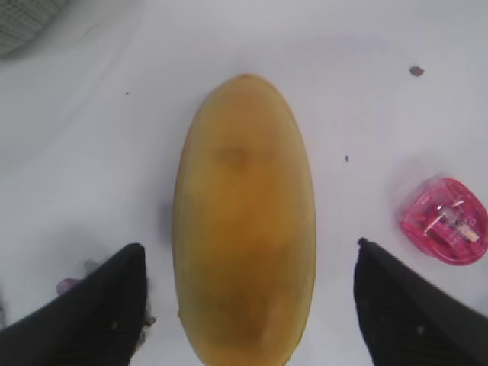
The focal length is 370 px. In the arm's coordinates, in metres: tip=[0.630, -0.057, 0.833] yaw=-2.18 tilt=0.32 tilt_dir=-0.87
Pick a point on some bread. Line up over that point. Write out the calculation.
Bread: pixel (244, 221)
Going straight down, the gripper lands at: (249, 261)
Error right in the picture: about -0.001 m
Error up in the picture: about 0.014 m
Picture right, in the arm's axes = (cos(yaw), sin(yaw)) = (cos(-2.18), sin(-2.18)) = (-0.572, -0.820)
Picture up, in the arm's axes = (-sin(yaw), cos(yaw)) = (0.820, -0.572)
Move = error right * picture right + error up * picture up = -0.001 * (-0.572, -0.820) + 0.014 * (0.820, -0.572) = (0.012, -0.007) m
Goal = tip + move = (0.630, -0.057) + (0.012, -0.007) = (0.642, -0.064) m
Length of the move = sqrt(0.012^2 + (-0.007)^2) = 0.014 m
Already lined up (within 0.02 m)? 0.014 < 0.02, so yes
